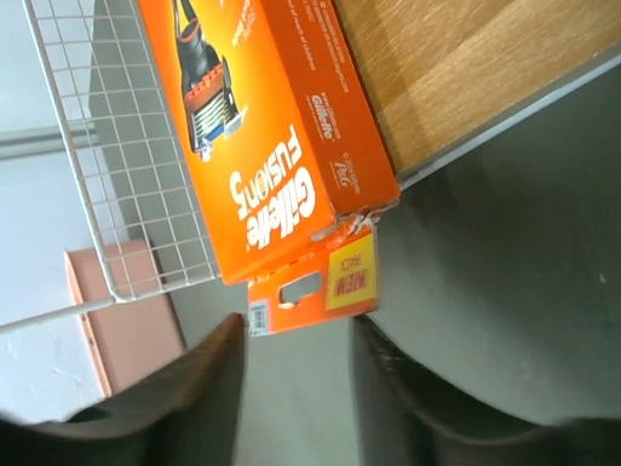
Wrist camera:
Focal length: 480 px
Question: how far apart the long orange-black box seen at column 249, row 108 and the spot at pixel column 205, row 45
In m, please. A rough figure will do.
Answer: 0.04 metres

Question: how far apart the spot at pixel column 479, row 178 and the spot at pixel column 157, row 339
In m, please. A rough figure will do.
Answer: 0.42 metres

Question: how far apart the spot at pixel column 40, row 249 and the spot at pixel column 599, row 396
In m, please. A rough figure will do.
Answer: 0.70 metres

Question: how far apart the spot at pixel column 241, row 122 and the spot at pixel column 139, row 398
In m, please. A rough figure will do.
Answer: 0.10 metres

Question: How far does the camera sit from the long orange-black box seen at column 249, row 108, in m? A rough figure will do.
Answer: 0.15 metres

